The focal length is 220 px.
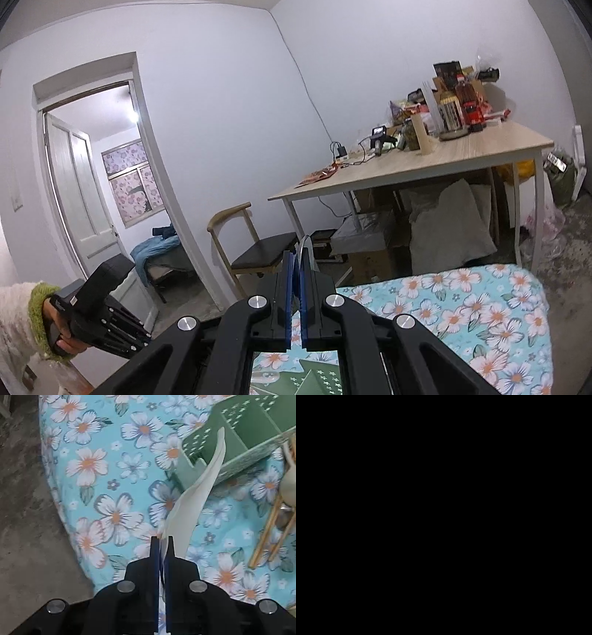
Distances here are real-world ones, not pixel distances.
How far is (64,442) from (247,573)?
0.361 m

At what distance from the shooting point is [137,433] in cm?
35.0

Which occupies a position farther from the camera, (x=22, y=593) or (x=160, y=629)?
(x=22, y=593)

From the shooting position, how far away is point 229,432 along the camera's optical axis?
23.0 centimetres

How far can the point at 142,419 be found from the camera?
13.90 inches

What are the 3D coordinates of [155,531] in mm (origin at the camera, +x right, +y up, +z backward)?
(11, -24, -322)

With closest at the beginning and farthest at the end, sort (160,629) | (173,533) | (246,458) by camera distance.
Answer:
(173,533) < (246,458) < (160,629)

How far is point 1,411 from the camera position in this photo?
84.6cm

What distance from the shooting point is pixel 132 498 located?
32.9 centimetres

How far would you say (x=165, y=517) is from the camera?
32.7 cm

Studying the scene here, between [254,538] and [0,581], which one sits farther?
[0,581]

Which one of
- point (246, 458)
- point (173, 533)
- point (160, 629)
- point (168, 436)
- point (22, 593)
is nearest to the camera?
point (173, 533)

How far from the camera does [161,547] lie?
0.124 m

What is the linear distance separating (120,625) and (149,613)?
0.011m

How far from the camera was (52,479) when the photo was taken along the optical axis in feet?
1.407

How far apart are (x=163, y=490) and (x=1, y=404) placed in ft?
3.314

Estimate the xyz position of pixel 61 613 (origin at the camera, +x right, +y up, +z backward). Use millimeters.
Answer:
(-30, -35, -69)

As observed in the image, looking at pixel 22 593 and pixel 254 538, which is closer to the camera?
pixel 254 538

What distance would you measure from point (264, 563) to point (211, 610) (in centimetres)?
29.7

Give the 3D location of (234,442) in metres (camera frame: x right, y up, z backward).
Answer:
(0.097, 0.080, -0.230)

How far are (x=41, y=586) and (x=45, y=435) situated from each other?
0.649 metres

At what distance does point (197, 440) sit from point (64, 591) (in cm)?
76.0

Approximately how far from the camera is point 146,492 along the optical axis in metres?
0.333
